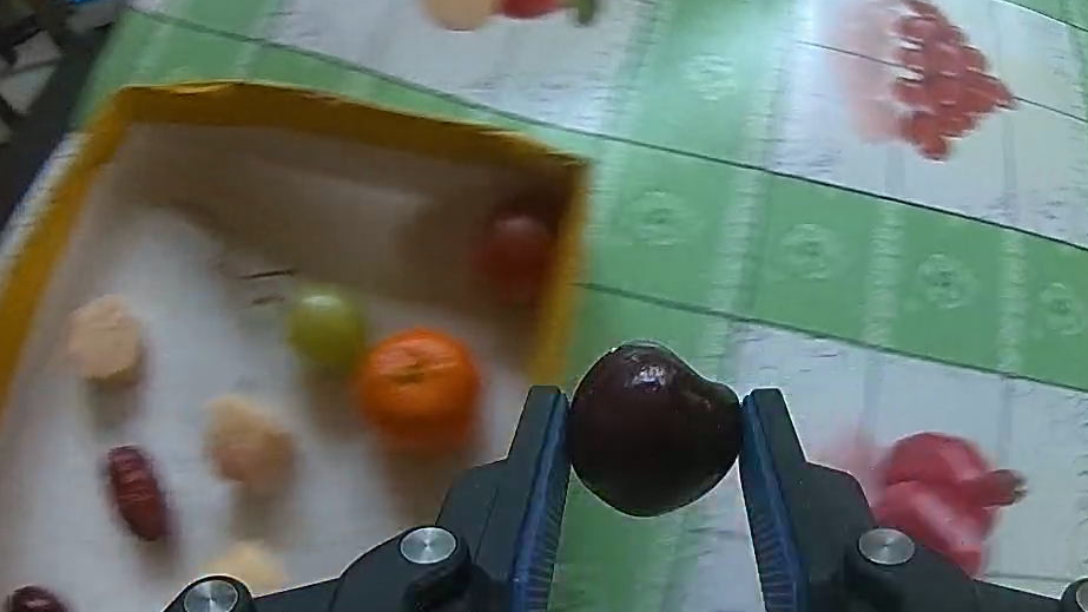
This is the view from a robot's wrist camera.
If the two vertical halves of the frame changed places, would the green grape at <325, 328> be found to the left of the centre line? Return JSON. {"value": "no"}
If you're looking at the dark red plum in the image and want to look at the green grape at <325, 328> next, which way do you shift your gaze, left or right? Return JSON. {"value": "left"}
